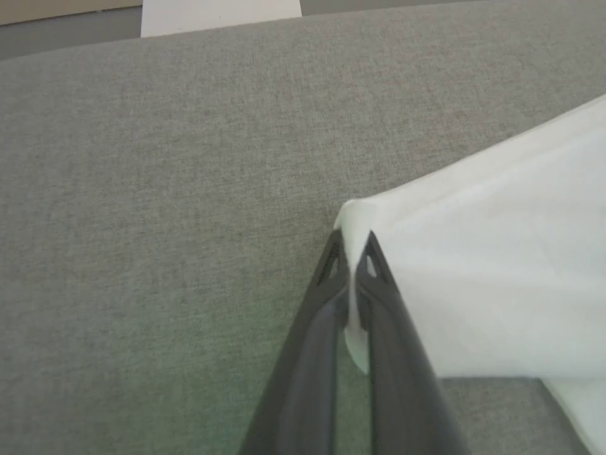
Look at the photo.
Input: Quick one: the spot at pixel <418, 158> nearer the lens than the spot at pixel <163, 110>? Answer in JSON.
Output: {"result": true}
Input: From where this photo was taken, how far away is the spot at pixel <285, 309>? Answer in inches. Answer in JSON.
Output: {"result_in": 4.3}
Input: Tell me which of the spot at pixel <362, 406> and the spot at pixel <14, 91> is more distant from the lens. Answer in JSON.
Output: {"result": "spot at pixel <14, 91>"}
